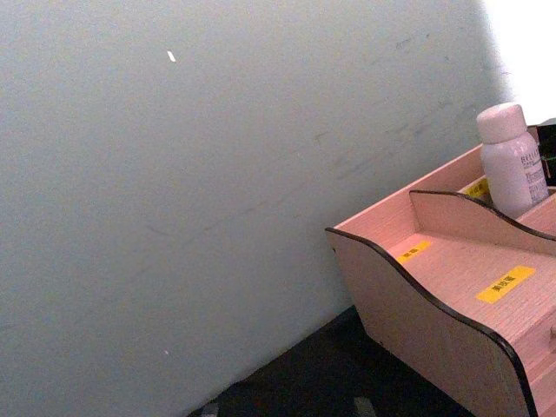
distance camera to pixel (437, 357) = 34.1 cm
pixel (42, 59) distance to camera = 36.2 cm
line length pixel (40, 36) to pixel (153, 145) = 15.6 cm
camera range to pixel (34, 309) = 39.3 cm
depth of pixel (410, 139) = 54.1 cm
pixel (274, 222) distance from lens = 48.1 cm
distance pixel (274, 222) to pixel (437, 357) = 25.1 cm
